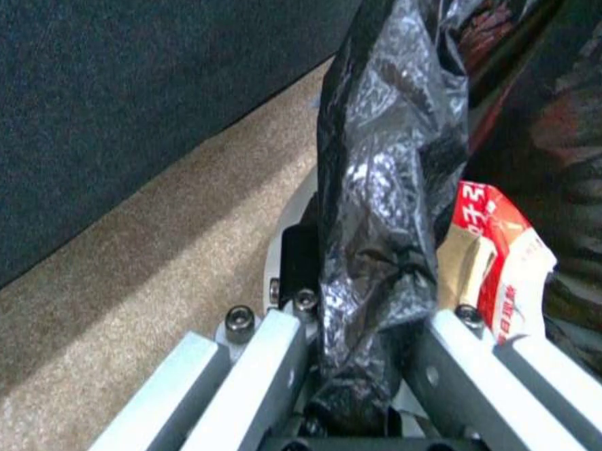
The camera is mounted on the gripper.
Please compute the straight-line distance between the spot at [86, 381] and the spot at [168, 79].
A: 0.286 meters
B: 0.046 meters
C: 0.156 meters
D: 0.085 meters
A
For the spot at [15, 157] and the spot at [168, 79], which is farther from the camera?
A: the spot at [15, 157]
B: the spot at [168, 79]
B
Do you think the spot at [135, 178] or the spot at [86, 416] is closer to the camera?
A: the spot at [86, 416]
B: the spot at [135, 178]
B
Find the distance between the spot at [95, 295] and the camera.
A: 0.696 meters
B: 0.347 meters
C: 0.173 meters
B
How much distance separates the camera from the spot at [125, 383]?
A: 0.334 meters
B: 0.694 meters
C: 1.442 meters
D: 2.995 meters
A
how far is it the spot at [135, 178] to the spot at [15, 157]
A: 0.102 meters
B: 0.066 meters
B
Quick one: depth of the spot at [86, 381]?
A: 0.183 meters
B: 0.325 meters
B
